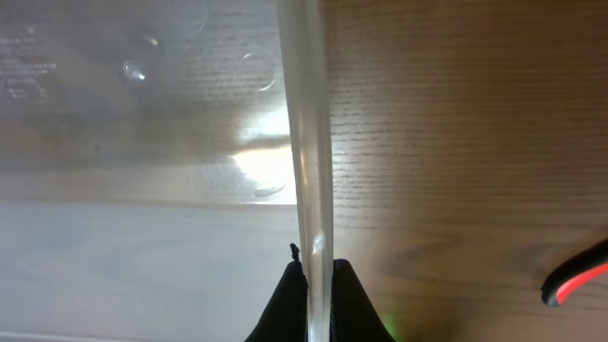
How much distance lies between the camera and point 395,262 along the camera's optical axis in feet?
0.868

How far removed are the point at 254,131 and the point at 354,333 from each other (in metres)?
0.153

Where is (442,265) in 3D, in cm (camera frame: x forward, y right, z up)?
(26.3, 10.6, -7.2)

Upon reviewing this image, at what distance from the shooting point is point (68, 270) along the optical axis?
0.997 feet

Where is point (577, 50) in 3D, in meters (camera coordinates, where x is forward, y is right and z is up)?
(0.159, 0.131, 0.057)

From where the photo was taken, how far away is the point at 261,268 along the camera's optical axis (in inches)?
11.12

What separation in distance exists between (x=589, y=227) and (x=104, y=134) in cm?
31.9

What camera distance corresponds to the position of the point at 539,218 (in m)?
0.226

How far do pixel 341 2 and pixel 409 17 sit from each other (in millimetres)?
32

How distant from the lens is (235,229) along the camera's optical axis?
0.255 metres

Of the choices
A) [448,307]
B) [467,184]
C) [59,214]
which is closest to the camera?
[467,184]

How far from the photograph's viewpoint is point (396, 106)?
18.5cm

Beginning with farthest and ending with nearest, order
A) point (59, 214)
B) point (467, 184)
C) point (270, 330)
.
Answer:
1. point (59, 214)
2. point (467, 184)
3. point (270, 330)

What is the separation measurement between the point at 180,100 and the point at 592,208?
26.5cm

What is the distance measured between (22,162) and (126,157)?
0.073 meters

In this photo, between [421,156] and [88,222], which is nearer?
[421,156]

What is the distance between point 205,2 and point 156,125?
79 millimetres

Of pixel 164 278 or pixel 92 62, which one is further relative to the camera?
pixel 164 278

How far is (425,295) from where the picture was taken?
28.8 centimetres

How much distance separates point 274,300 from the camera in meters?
0.072

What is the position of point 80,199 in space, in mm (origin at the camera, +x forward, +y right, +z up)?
(248, -157, -20)

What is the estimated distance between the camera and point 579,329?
0.305m

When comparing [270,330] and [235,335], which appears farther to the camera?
[235,335]
